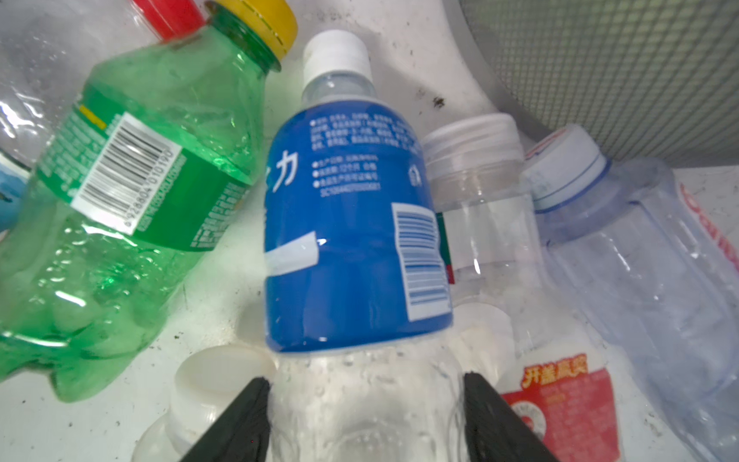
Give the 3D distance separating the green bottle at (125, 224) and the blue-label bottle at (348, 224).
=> about 7.2 centimeters
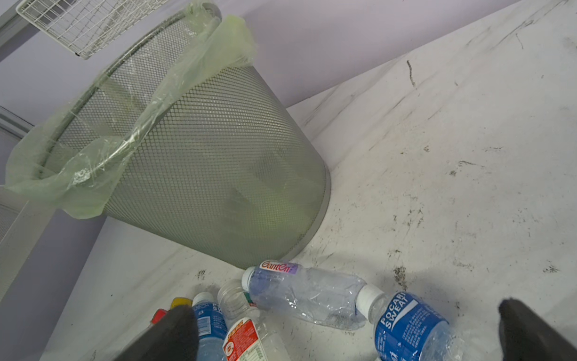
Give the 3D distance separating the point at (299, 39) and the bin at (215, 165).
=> about 35.2 centimeters
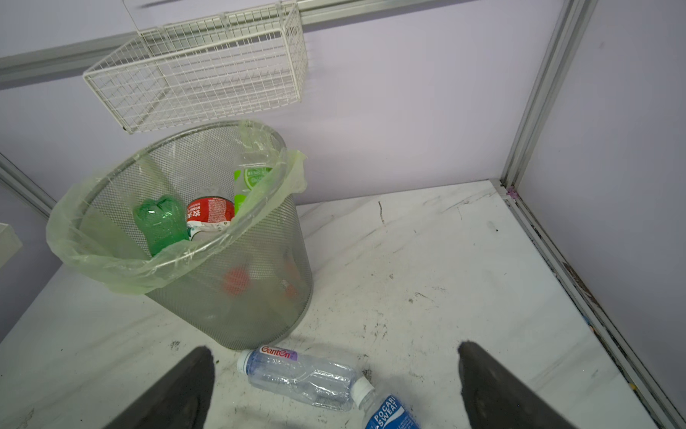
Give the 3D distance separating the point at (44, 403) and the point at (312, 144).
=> about 65.4 centimeters
